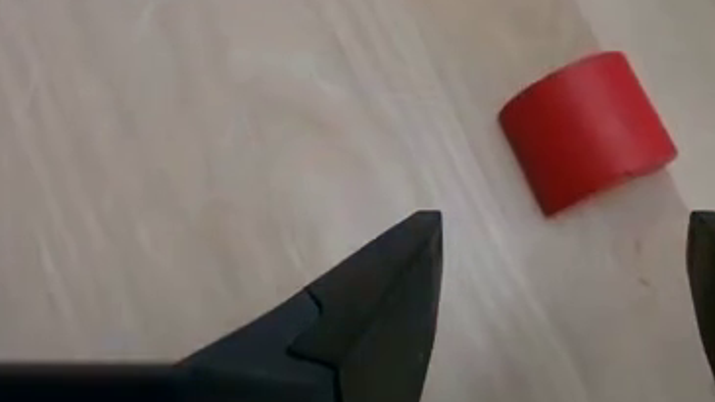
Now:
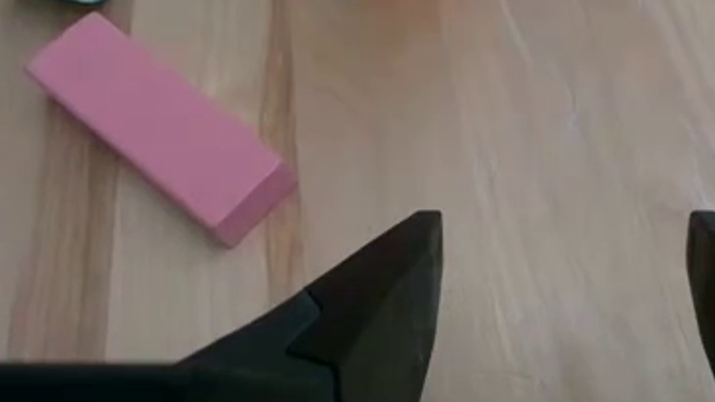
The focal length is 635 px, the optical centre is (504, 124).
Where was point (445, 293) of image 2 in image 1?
out of view
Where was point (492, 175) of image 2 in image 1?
[33, 90]
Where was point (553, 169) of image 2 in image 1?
[122, 72]
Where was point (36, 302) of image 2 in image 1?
out of view
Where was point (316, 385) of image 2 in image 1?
on the gripper
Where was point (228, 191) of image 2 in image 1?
out of view
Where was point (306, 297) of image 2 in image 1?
on the gripper
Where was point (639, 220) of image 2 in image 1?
[239, 117]
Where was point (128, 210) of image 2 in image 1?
out of view
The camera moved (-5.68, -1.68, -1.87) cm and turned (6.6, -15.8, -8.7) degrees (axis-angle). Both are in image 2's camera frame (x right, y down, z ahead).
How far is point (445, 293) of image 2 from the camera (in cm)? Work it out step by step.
Match in image 1: out of view, so can't triangulate
Depth by eye ≈ 16.1 cm
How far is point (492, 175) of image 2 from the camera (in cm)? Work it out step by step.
Match in image 1: (33, 90)
Lens distortion: small
Without the rotation = (33, 90) rotated by (-6.6, 15.8, 8.7) degrees = (268, 114)
Shift in x = 268 - 492 = -224 px
Pixels from centre = 268 - 504 = -236 px
Depth = (focal length * move right - pixels from centre * move ahead) / shift = (635 * (-5.68) - (-236) * (-1.87)) / (-224) = (-3606.8 - 441.32) / (-224) = -4048.12 / (-224) = 18.1 cm
